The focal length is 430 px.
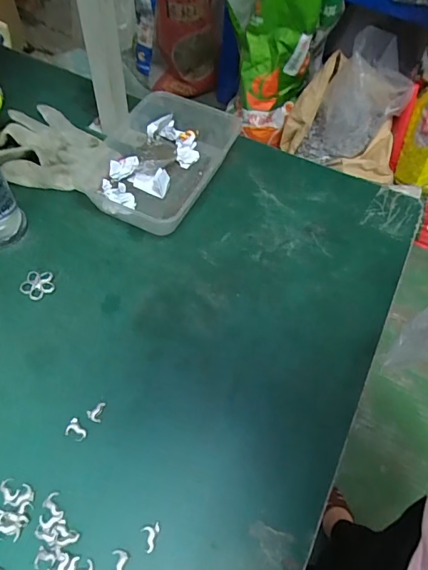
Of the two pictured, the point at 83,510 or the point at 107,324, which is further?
the point at 107,324

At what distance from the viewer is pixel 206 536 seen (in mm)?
381

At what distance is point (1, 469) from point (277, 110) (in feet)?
4.370

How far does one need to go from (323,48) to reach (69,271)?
3.491ft

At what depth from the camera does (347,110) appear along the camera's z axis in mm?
1184

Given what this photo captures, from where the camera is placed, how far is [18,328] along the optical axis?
18.82 inches

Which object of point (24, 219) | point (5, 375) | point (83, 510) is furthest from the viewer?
point (24, 219)

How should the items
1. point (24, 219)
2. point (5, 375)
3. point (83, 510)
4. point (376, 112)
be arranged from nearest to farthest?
point (83, 510)
point (5, 375)
point (24, 219)
point (376, 112)

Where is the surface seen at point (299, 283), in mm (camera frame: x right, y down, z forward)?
(104, -2, 524)

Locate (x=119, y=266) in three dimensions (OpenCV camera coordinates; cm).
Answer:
(-11.5, -2.2, 52.8)

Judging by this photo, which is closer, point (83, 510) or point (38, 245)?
point (83, 510)

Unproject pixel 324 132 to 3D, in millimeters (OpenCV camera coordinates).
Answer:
(322, -446, 1271)

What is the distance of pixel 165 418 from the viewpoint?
43.1 centimetres

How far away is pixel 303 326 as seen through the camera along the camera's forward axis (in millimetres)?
497

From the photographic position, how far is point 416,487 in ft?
3.485

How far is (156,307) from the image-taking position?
1.635 ft

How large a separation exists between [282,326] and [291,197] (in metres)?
0.196

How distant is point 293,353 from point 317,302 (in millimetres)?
72

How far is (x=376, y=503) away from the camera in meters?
1.041

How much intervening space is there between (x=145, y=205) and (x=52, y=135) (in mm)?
195

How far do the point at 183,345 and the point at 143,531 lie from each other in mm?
179

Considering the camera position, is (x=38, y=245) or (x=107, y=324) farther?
(x=38, y=245)

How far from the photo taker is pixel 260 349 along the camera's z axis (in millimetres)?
479
